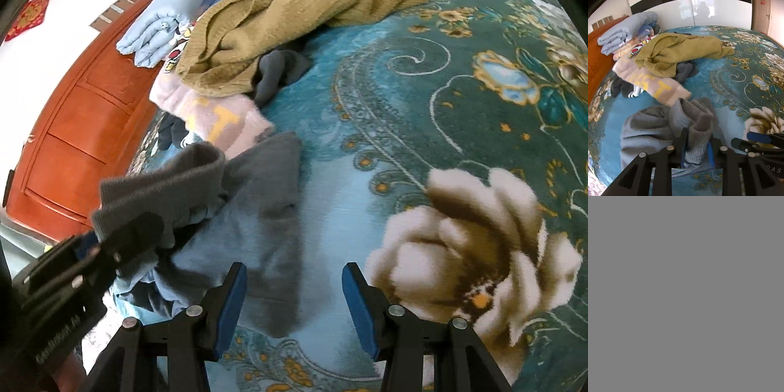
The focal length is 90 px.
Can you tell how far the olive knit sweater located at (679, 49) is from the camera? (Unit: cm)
34.2
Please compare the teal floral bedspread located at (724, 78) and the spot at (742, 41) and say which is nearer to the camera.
teal floral bedspread located at (724, 78)
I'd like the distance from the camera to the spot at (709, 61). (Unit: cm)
39.5
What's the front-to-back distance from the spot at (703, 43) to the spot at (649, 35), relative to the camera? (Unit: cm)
50.9
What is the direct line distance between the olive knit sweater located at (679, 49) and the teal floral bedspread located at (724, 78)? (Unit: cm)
21.2
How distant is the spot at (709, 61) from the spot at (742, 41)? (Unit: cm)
43.1
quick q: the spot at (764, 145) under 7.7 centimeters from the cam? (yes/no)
no
